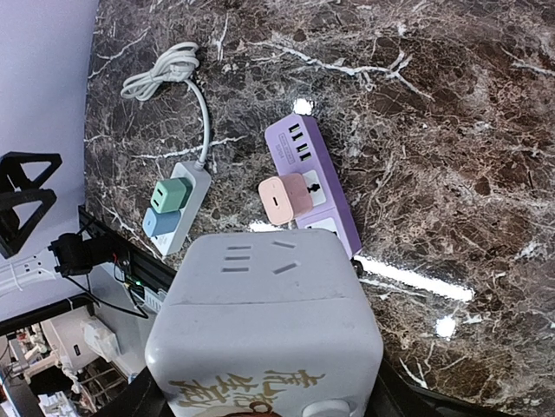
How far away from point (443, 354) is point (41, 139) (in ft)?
2.974

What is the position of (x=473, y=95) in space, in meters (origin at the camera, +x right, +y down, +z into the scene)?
(0.186, -0.102, 0.213)

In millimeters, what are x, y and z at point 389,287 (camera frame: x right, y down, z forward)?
(128, 83, 292)

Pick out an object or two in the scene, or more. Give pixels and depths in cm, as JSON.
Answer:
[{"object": "white cube adapter", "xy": [270, 330], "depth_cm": 6.1}, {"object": "pink adapter", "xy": [282, 198], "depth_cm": 26.2}]

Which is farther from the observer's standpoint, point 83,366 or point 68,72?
point 83,366

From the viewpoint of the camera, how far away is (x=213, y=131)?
391 mm

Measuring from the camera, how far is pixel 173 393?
0.064 meters

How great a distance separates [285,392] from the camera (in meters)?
0.061

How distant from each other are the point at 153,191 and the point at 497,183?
498 mm

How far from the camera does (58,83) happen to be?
0.585 m

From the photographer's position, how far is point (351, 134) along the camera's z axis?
28.8cm

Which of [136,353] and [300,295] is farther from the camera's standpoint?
[136,353]

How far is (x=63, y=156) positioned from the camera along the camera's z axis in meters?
0.658

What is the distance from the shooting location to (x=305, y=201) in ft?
0.926

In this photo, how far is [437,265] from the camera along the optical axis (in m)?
0.260

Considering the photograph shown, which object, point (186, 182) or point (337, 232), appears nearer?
point (337, 232)

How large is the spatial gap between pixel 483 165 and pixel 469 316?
0.500 feet

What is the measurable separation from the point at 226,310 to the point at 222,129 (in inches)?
13.54
